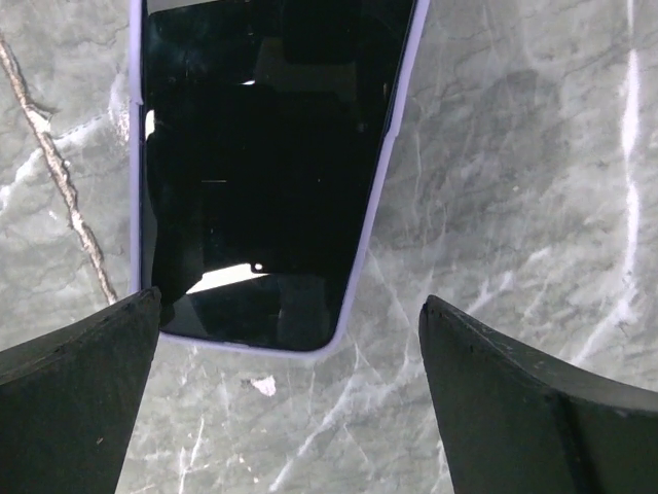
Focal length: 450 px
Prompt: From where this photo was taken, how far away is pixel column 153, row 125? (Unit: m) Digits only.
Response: 0.13

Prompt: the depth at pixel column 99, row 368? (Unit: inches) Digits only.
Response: 4

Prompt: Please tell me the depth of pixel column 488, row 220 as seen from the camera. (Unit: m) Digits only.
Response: 0.16

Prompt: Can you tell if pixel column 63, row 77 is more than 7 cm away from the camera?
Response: yep

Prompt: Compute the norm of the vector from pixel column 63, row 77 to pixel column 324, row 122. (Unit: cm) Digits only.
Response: 8

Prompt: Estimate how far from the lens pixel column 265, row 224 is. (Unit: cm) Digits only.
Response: 14

